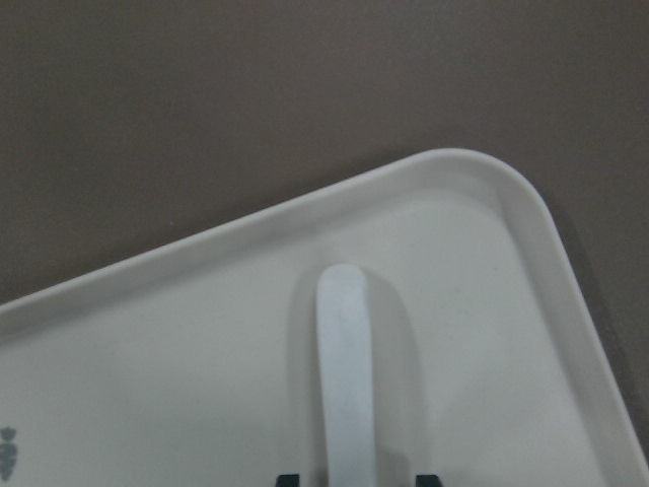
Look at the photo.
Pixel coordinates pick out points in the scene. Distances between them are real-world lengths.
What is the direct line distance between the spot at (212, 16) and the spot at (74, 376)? 5.2 in
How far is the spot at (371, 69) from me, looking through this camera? 6.6 in
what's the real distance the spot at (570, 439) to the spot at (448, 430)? 1.6 in
